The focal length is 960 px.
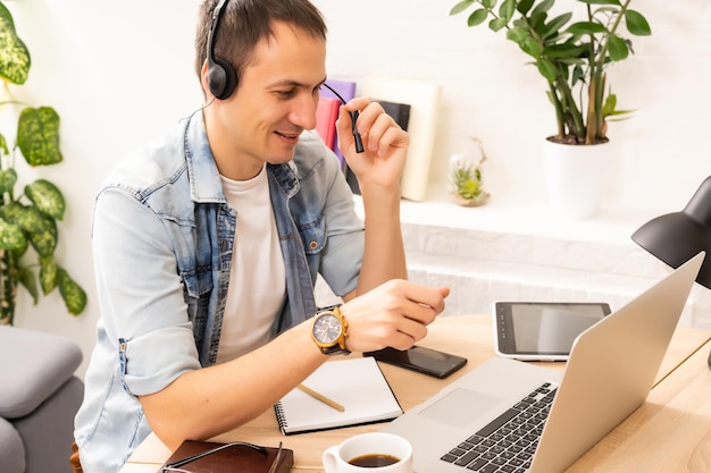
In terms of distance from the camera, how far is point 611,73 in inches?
103

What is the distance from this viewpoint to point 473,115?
2.79 metres

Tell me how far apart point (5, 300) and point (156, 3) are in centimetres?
113

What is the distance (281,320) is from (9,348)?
3.31 feet

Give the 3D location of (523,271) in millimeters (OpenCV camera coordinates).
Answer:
(459, 96, 2629)

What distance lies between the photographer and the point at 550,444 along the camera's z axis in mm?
1159

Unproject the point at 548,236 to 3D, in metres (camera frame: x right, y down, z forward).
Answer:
(0.51, 0.00, 2.55)

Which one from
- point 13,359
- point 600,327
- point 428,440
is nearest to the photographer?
point 600,327

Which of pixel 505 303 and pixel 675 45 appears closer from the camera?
pixel 505 303

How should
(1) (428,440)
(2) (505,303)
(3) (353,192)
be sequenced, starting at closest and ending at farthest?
(1) (428,440), (2) (505,303), (3) (353,192)

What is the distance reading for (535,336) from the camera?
1687 mm

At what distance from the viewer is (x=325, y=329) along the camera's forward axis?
1.37 meters

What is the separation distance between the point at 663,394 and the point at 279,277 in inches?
27.6

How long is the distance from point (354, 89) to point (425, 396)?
59.8 inches

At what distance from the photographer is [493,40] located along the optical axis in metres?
2.70

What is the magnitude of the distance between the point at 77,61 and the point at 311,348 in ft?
7.01

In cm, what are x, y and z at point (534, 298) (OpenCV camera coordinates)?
(48, 17, 260)

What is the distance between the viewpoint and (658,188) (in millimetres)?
2656

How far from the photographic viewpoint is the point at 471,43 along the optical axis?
2.73m

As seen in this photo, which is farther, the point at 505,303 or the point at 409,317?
the point at 505,303

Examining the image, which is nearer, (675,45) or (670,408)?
(670,408)

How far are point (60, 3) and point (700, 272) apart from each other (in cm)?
241

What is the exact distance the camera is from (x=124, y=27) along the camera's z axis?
3.11 meters
